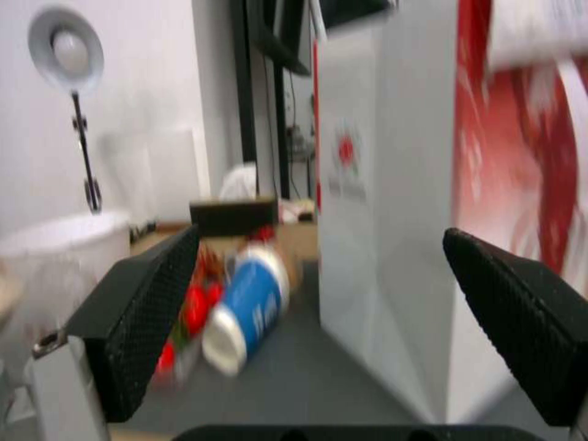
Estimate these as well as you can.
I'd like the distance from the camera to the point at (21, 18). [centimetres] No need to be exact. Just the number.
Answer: 86
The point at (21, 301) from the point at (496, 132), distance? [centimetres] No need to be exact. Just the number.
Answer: 55
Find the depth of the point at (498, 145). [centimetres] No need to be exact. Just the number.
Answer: 21
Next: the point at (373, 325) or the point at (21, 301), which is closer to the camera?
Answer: point at (373, 325)
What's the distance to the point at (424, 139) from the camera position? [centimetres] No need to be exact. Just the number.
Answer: 22
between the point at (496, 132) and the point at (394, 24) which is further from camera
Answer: point at (394, 24)
